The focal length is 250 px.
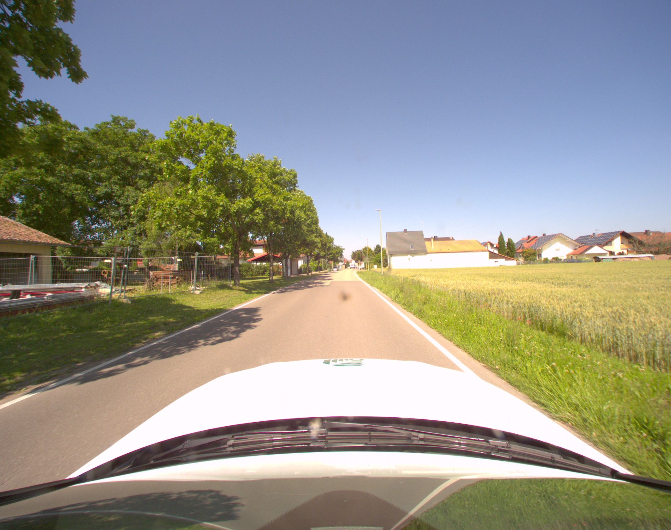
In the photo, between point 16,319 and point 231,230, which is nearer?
point 16,319

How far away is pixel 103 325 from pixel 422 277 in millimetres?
16718

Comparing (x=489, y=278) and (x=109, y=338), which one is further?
(x=489, y=278)

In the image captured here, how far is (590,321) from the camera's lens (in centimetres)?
471

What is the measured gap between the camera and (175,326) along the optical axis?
718 cm

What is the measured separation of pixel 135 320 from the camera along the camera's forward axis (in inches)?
285

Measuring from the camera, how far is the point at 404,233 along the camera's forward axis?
215ft

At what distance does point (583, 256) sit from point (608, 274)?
74.4m

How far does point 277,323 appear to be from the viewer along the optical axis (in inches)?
271

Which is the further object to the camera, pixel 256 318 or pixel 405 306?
pixel 405 306

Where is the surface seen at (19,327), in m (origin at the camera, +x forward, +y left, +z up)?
(5.72, 7.32, -1.44)

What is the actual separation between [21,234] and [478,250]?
70.1m

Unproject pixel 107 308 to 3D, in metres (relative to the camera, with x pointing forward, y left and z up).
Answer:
(7.88, 7.32, -1.40)

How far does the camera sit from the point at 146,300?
9.50 metres

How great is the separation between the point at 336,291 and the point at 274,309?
5676mm

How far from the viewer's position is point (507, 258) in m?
60.2

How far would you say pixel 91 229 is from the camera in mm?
23436

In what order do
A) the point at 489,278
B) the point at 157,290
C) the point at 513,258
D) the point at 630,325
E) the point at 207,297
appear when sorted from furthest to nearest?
1. the point at 513,258
2. the point at 489,278
3. the point at 157,290
4. the point at 207,297
5. the point at 630,325

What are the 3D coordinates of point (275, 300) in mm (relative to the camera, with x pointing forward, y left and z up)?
(11728, 3014, -1720)

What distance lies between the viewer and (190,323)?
760cm

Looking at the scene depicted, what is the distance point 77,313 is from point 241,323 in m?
4.53

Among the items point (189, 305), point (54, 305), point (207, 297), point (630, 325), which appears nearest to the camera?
point (630, 325)

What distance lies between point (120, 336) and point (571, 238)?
97824mm
